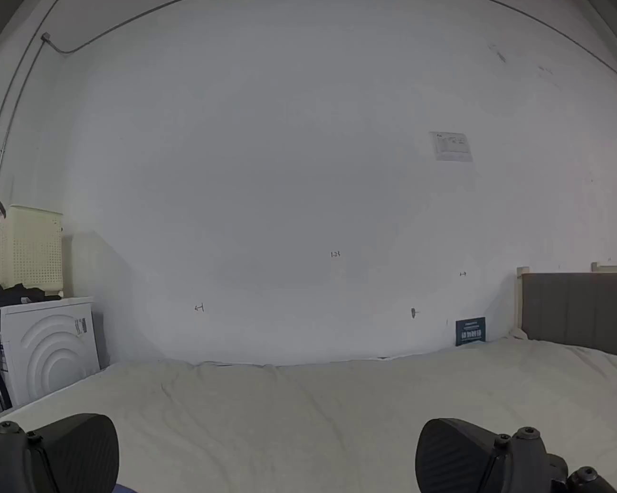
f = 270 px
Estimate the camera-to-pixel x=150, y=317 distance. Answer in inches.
45.4

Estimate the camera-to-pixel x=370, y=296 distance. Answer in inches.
45.3

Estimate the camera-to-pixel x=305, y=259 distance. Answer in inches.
46.2

